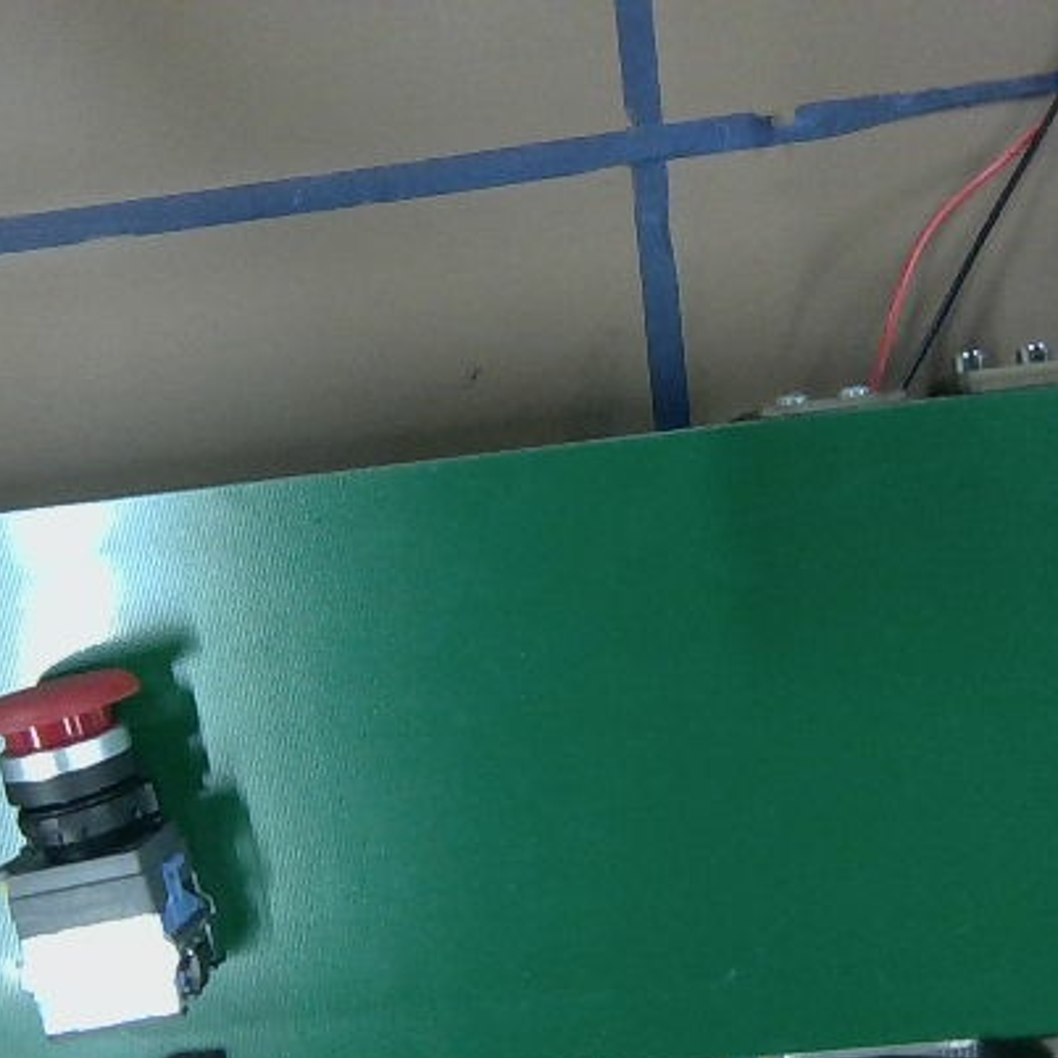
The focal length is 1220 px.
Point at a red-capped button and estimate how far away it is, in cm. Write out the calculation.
Location: (59, 711)
Endpoints: (43, 682), (64, 747)
Apparent span = sqrt((64 - 43)**2 + (747 - 682)**2) = 68 px
Actual span ~ 1.6 cm
Depth = focal length * actual span / apparent span = 1220 * 1.6 / 68 = 28.7 cm
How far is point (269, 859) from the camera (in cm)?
29.6
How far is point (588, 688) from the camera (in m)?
0.287
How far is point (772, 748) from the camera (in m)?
0.285
